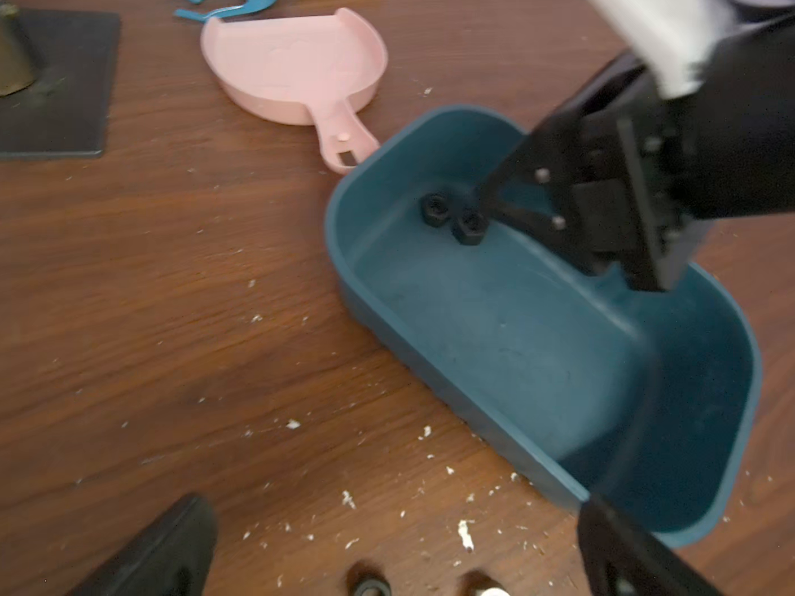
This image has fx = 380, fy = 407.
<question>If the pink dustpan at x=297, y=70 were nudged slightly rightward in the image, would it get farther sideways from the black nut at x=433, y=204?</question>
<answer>no</answer>
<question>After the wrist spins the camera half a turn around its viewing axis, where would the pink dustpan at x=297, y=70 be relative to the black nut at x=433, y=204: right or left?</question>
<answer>right</answer>
